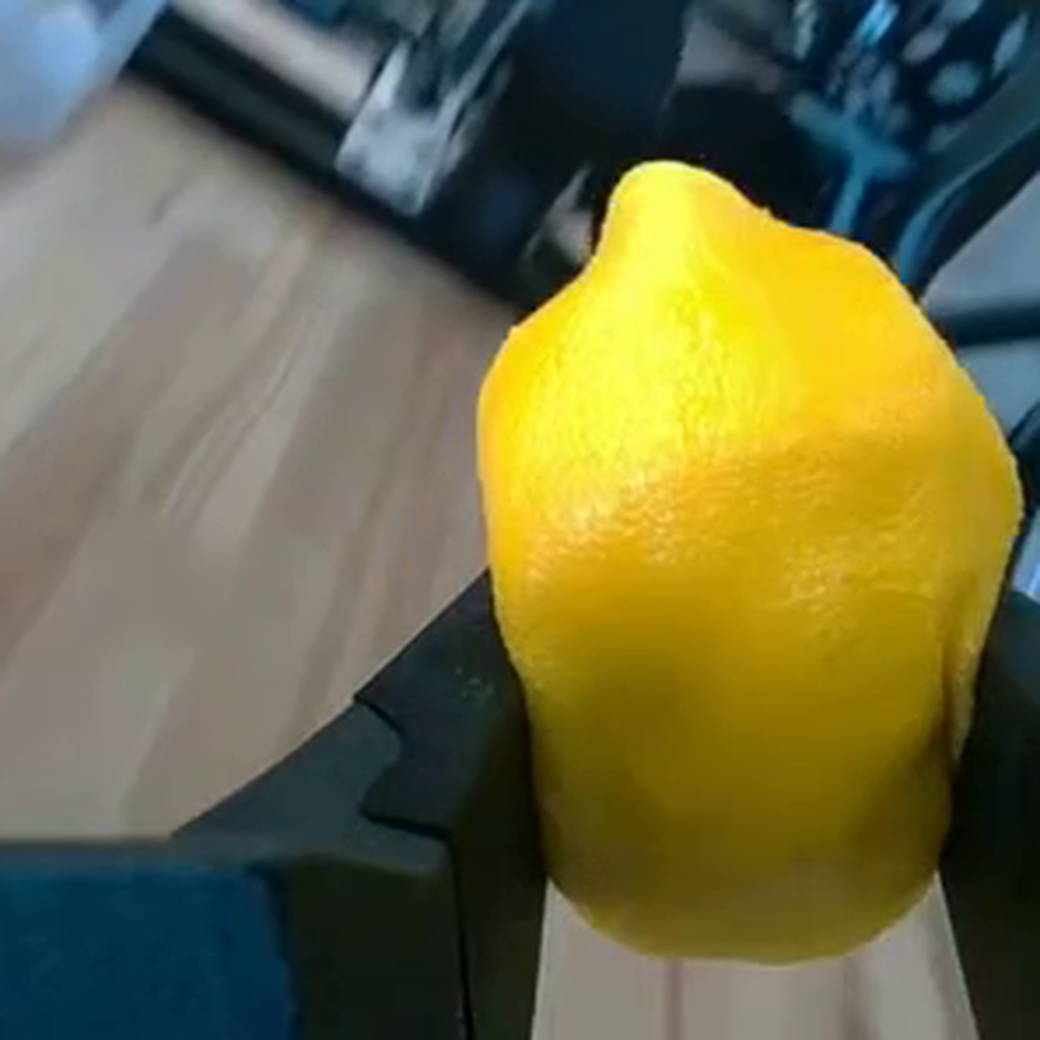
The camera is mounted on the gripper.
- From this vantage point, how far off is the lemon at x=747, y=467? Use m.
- 0.075 m
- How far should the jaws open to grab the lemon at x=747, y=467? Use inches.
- 1.5 in
